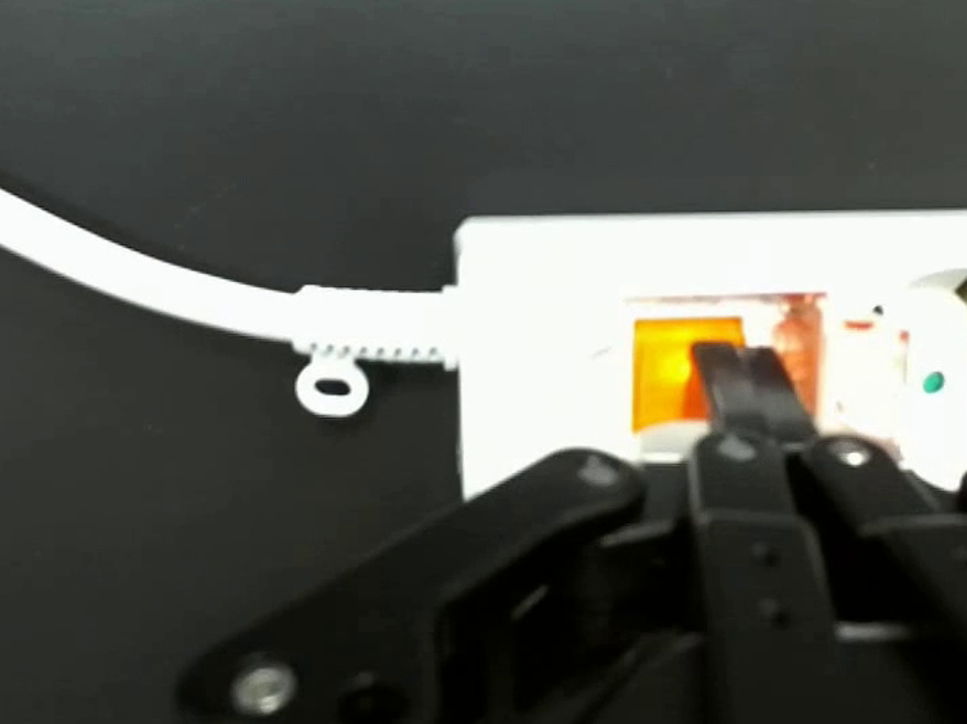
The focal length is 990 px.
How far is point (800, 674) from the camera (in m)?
0.080
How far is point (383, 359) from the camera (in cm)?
20.3
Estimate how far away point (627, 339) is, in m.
0.179
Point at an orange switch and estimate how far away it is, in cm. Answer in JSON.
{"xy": [665, 378], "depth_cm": 18.0}
